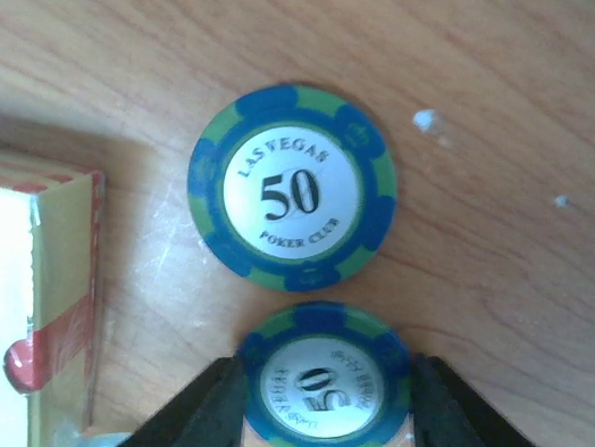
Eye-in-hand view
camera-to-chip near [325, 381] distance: 95 mm
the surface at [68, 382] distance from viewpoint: 94 mm
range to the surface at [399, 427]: 98 mm
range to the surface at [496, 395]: 96 mm
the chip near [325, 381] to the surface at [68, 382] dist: 53 mm
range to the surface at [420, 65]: 78 mm
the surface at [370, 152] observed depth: 81 mm
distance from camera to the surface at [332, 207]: 85 mm
